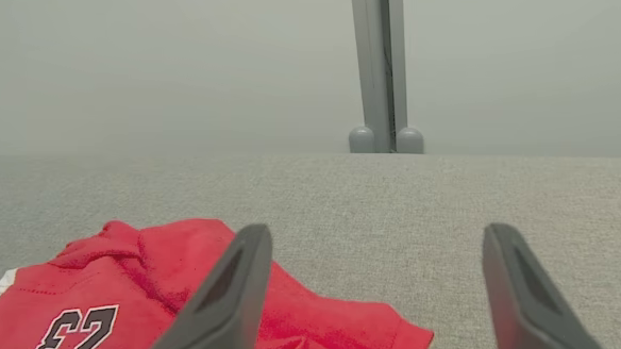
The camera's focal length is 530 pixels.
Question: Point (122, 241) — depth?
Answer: I'd estimate 11.5 in.

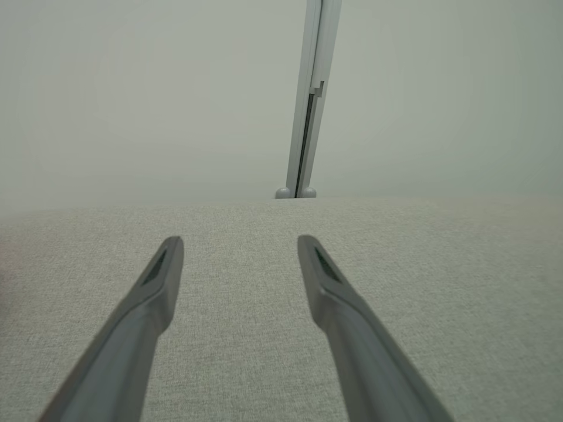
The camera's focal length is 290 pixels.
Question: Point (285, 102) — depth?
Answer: I'd estimate 26.8 in.

